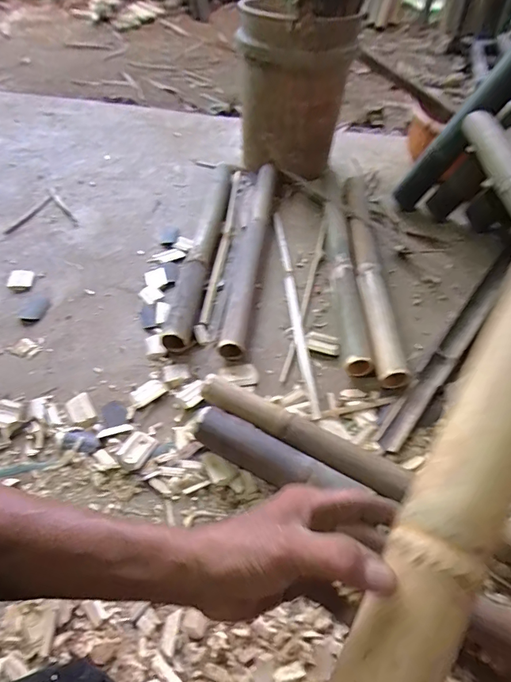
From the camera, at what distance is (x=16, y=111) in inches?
52.82

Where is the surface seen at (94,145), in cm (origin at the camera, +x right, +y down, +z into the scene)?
(-48.1, -57.8, 123.3)

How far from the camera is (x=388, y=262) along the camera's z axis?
94.5cm

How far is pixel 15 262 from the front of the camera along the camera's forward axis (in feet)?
2.932

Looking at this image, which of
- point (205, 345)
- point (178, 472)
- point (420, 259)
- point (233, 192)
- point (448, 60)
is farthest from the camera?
point (448, 60)

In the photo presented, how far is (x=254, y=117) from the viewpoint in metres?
1.081

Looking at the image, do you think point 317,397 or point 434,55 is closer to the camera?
point 317,397

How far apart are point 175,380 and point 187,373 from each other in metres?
0.024

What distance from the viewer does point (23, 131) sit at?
48.72 inches

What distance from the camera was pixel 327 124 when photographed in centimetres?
110.6

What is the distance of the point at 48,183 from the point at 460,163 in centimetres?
103.4

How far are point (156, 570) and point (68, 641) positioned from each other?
0.325 metres

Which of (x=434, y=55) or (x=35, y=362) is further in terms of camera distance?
(x=434, y=55)

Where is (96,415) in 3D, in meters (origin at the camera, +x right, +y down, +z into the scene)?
(-0.259, 0.122, 0.662)

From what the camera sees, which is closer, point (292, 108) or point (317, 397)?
point (317, 397)

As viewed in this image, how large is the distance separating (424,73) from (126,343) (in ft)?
7.223

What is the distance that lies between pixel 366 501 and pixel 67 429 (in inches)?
19.88

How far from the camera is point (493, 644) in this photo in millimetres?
450

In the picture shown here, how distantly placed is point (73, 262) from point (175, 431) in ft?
1.612

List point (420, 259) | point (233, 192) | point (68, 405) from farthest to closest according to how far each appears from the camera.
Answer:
1. point (233, 192)
2. point (420, 259)
3. point (68, 405)

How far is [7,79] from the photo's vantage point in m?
1.997

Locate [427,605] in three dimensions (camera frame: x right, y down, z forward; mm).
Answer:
(99, 152, 235)

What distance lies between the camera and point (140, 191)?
43.48 inches
